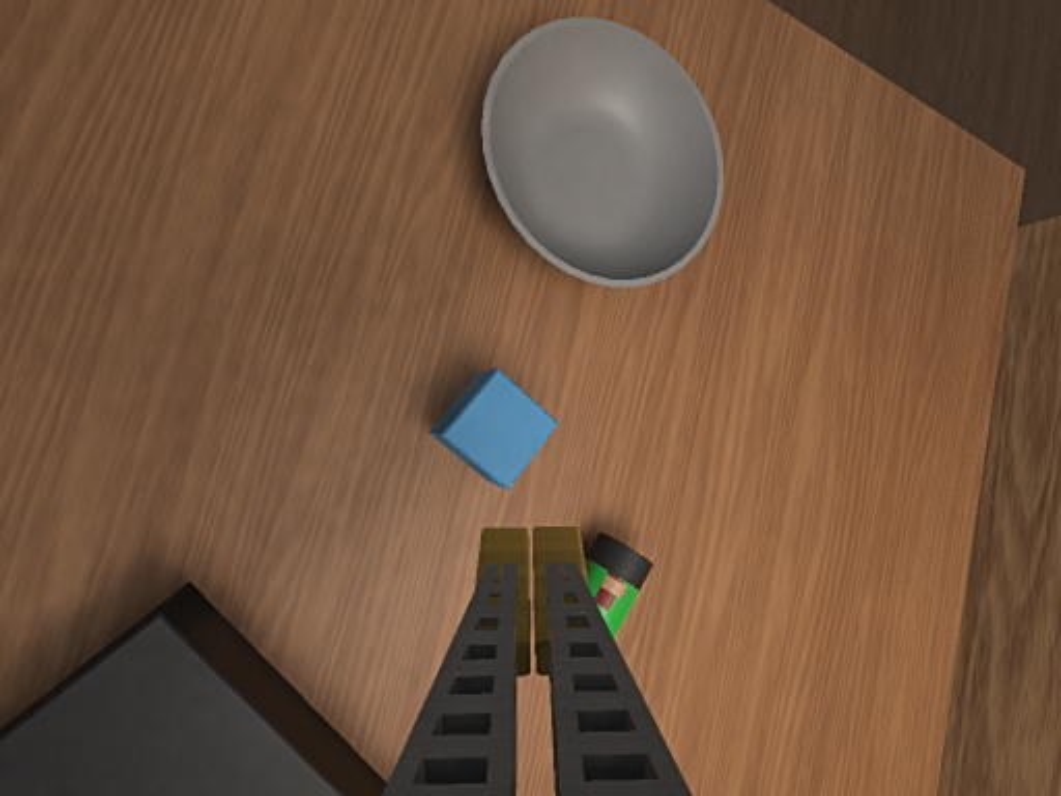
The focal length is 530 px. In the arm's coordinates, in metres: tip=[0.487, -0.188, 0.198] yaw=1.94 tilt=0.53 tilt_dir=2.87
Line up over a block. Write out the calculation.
Block: pixel (494, 428)
Spot straight below the gripper: (445, 484)
Gap right in the image ≈ 0.012 m
Gap up in the image ≈ 0.023 m
Image right, in the arm's axes = (cos(yaw), sin(yaw)) = (cos(1.94), sin(1.94)) = (-0.361, 0.933)
Image up, in the arm's axes = (-sin(yaw), cos(yaw)) = (-0.933, -0.361)
Move = gap right × image right + gap up × image up = 0.012 × (-0.361, 0.933) + 0.023 × (-0.933, -0.361) = (-0.026, 0.003) m
Goal = tip + move = (0.487, -0.188) + (-0.026, 0.003) = (0.461, -0.185) m
Distance to move = √((-0.026)² + 0.003²) = 0.026 m
Lined up to begin with (within 0.02 m)? 0.026 ≥ 0.02, so no
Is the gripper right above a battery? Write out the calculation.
Battery: pixel (614, 577)
Spot straight below the gripper: (445, 484)
Gap right in the image ≈ 0.062 m
Gap up in the image ≈ -0.038 m
Image right, in the arm's axes = (cos(yaw), sin(yaw)) = (cos(1.94), sin(1.94)) = (-0.361, 0.933)
Image up, in the arm's axes = (-sin(yaw), cos(yaw)) = (-0.933, -0.361)
Move = gap right × image right + gap up × image up = 0.062 × (-0.361, 0.933) + (-0.038) × (-0.933, -0.361) = (0.013, 0.072) m
Goal = tip + move = (0.487, -0.188) + (0.013, 0.072) = (0.500, -0.116) m
Distance to move = √(0.013² + 0.072²) = 0.073 m
Lined up (within 0.02 m)? 0.073 ≥ 0.02, so no
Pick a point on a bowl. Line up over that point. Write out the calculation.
Bowl: pixel (601, 152)
Spot straight below the gripper: (445, 484)
Gap right in the image ≈ 0.073 m
Gap up in the image ≈ 0.145 m
Image right, in the arm's axes = (cos(yaw), sin(yaw)) = (cos(1.94), sin(1.94)) = (-0.361, 0.933)
Image up, in the arm's axes = (-sin(yaw), cos(yaw)) = (-0.933, -0.361)
Move = gap right × image right + gap up × image up = 0.073 × (-0.361, 0.933) + 0.145 × (-0.933, -0.361) = (-0.162, 0.016) m
Goal = tip + move = (0.487, -0.188) + (-0.162, 0.016) = (0.325, -0.172) m
Distance to move = √((-0.162)² + 0.016²) = 0.163 m
Lined up to begin with (within 0.02 m)? 0.163 ≥ 0.02, so no
